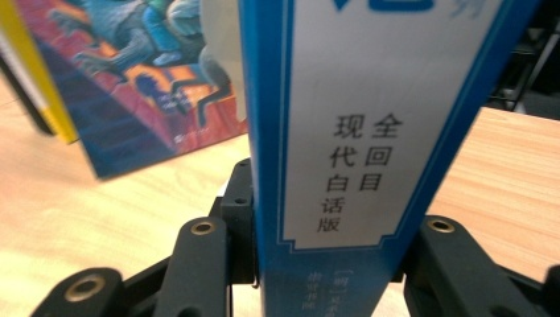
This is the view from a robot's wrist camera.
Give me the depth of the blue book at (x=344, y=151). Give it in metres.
0.048
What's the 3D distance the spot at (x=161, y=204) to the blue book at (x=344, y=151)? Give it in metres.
0.201
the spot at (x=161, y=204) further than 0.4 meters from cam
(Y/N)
N
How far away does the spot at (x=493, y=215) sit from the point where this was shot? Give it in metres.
0.205
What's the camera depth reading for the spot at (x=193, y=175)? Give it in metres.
0.243
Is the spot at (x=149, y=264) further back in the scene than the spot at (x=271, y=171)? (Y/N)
Y
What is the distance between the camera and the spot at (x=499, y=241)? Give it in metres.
0.189
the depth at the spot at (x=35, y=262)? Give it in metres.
0.181
